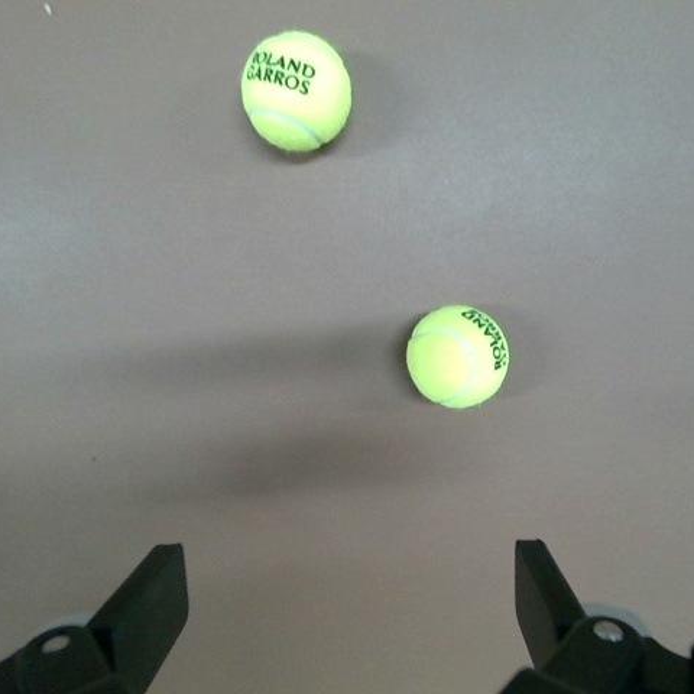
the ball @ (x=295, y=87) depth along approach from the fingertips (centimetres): 18
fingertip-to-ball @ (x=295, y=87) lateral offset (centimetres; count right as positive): -4
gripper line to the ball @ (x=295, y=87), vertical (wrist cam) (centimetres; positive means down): -19
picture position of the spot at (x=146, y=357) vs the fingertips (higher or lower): higher
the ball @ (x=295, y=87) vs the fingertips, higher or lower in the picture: higher
